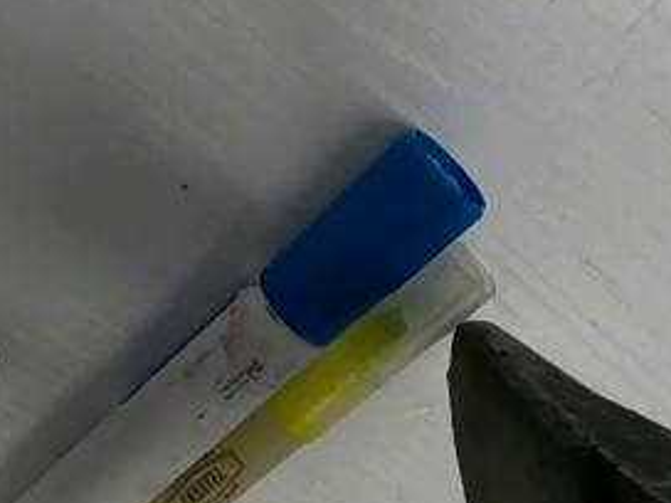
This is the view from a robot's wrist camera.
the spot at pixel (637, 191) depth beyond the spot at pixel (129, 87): 0.02 m.
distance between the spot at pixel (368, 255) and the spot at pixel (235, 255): 0.02 m.
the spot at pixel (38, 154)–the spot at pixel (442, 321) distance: 0.06 m.
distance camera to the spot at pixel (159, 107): 0.13 m.
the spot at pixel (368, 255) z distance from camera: 0.14 m.
